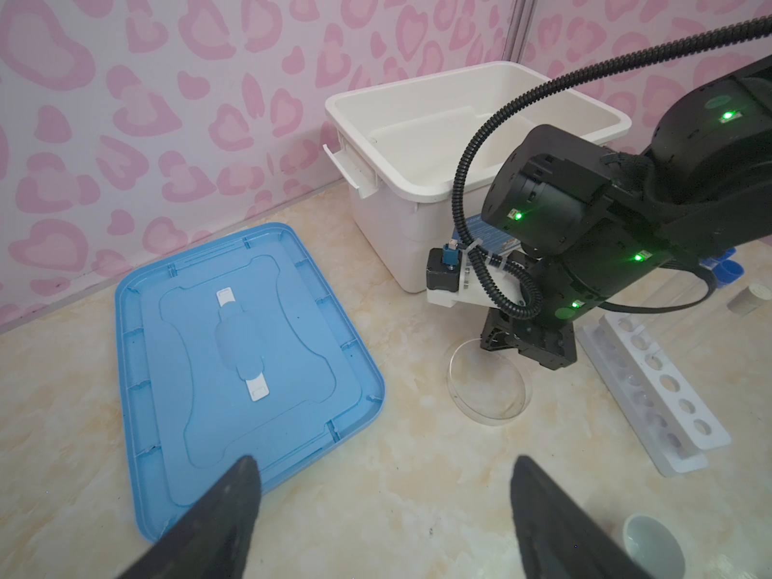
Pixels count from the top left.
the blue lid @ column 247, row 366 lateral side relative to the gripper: Left.
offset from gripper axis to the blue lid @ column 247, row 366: Left 14.9 cm and down 15.4 cm.
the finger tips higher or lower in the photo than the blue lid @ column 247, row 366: Lower.
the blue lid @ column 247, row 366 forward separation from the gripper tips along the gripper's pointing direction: 23.4 cm.
